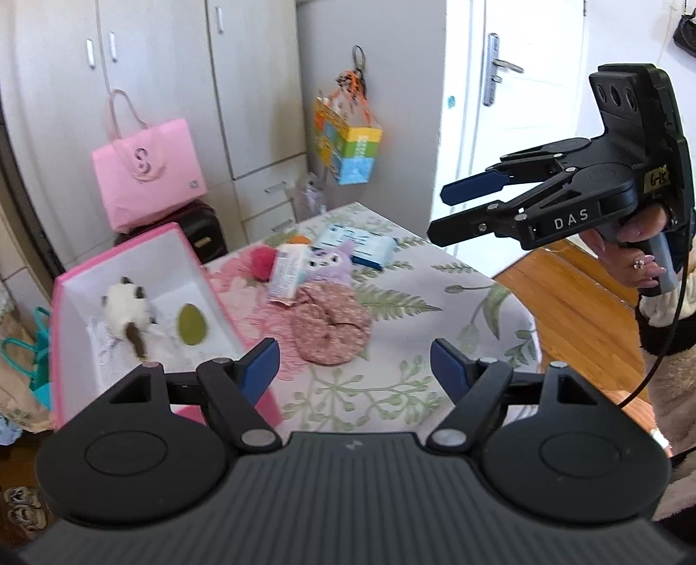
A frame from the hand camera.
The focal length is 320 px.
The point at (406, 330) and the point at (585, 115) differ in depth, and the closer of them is the point at (406, 330).
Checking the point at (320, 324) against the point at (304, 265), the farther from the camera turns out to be the point at (304, 265).
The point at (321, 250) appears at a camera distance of 0.465 m.
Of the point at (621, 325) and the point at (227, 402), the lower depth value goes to the point at (227, 402).
